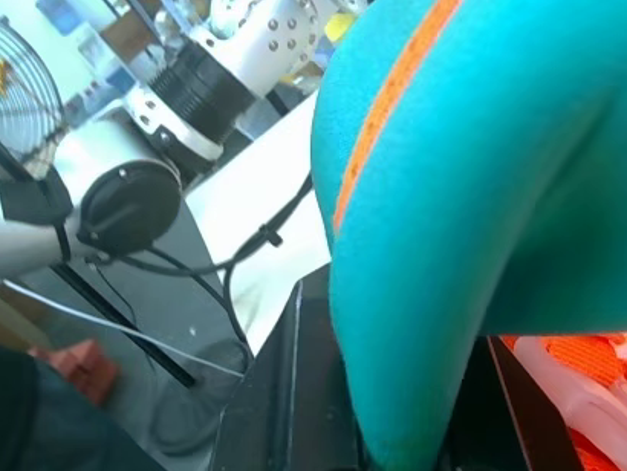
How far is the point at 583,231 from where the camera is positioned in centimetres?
6.0

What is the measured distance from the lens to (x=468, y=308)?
57 millimetres

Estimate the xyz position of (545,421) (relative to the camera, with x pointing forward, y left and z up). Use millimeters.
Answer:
(63, -25, -20)

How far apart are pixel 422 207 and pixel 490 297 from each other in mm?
12

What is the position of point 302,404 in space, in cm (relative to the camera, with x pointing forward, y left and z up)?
(6.2, 0.1, -1.7)

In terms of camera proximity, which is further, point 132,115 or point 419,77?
point 132,115

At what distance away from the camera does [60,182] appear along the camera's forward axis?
0.336 meters

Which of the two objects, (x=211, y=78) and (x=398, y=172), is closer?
(x=398, y=172)

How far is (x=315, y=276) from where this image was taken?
3.23 inches

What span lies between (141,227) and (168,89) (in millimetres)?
80

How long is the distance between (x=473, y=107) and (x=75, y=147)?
0.322 metres

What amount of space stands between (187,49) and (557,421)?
1.085 ft

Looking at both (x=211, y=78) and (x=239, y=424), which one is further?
(x=211, y=78)

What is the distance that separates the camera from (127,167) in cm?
33.5

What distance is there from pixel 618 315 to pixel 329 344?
0.032m

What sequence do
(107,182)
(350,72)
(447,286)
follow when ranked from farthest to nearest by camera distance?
(107,182)
(350,72)
(447,286)

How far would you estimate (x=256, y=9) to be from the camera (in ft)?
1.099

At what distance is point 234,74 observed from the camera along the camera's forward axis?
346 millimetres

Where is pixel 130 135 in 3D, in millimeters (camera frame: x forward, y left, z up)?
(346, 103, 56)

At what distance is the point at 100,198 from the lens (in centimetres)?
33.3

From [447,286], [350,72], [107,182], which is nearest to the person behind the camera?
[447,286]

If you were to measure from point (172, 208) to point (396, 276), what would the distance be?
0.320 metres

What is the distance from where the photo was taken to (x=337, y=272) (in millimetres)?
60
